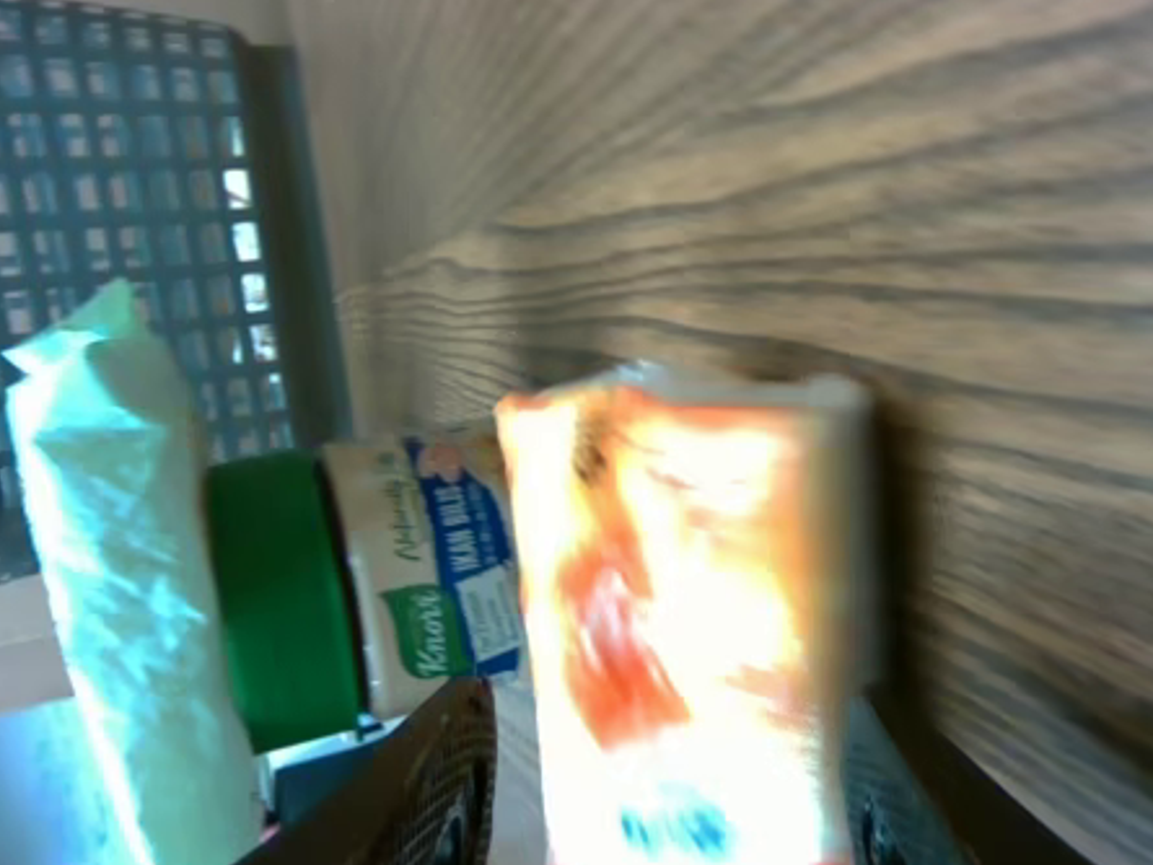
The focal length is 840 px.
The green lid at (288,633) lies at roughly 0.166 m from the camera.
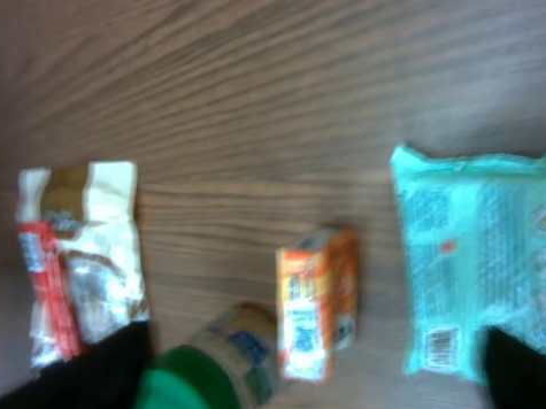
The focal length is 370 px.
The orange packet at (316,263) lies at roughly 0.182 m from the camera.
